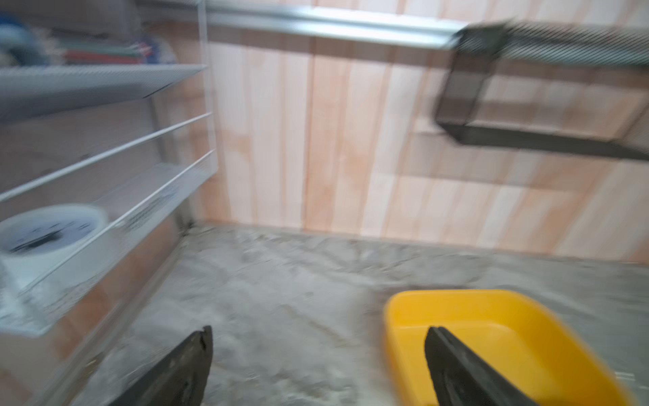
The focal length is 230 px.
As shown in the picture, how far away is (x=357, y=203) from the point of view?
1.679 feet

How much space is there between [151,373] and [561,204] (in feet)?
2.286

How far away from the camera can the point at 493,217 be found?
500 millimetres

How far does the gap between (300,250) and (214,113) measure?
29.5 cm

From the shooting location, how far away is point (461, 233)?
523mm

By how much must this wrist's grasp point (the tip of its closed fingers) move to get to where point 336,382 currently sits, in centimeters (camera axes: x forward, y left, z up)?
(17.6, -1.9, -14.9)

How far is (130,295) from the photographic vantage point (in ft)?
1.141

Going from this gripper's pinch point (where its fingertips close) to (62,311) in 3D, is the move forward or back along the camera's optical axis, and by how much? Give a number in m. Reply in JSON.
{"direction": "forward", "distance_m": 0.091}

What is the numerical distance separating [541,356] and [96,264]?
54.7 centimetres

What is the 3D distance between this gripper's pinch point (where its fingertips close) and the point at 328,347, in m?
0.245

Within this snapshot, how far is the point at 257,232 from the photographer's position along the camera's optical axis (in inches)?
19.03

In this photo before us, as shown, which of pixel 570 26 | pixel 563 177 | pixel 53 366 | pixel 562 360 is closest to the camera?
pixel 53 366

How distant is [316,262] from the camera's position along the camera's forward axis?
42.6 cm

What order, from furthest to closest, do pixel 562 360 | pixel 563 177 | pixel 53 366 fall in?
pixel 563 177, pixel 562 360, pixel 53 366

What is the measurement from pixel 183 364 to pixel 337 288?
32.3 centimetres

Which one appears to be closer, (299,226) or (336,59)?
(336,59)

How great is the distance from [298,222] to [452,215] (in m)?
0.349

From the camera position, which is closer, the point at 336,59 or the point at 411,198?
the point at 336,59

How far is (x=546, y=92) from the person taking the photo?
0.391m

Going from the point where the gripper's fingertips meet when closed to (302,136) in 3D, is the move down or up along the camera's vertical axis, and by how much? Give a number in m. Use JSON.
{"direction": "up", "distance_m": 0.176}

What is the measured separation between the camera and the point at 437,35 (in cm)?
33.7

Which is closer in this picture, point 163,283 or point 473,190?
point 163,283

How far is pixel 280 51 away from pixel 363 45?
137 millimetres

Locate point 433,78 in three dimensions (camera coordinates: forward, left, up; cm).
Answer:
(38.8, -19.3, 20.2)

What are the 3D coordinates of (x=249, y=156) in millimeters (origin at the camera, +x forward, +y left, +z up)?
(469, 147, 94)

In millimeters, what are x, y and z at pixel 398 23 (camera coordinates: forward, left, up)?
(331, -114, 248)

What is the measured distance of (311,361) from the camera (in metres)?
0.289
